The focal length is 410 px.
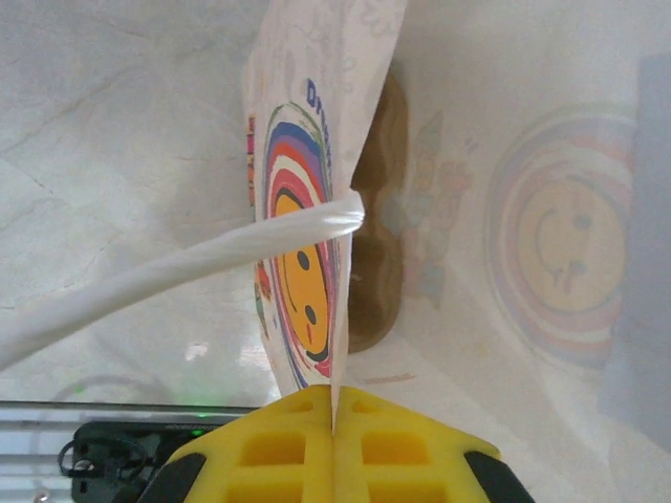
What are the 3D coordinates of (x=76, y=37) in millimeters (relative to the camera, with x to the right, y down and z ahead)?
(-199, -169, 319)

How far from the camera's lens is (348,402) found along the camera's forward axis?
8.0 centimetres

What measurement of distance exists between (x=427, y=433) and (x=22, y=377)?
39.1 cm

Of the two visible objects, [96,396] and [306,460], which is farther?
[96,396]

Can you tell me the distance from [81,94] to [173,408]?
0.271m

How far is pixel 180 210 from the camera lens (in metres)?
0.342

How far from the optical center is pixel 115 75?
0.326 meters

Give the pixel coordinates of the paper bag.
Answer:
[299,283]

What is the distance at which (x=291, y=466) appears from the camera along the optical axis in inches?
2.46

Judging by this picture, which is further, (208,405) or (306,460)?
(208,405)

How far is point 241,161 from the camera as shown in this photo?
0.344 m

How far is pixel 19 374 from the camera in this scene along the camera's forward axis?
13.37 inches

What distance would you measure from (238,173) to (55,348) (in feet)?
0.695

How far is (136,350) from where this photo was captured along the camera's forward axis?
0.348 meters

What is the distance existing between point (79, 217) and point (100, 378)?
13.7 centimetres

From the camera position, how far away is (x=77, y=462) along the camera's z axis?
34.1 centimetres

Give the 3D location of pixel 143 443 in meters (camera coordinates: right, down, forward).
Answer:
(-0.161, 0.165, 0.352)

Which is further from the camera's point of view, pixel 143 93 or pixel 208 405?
pixel 208 405
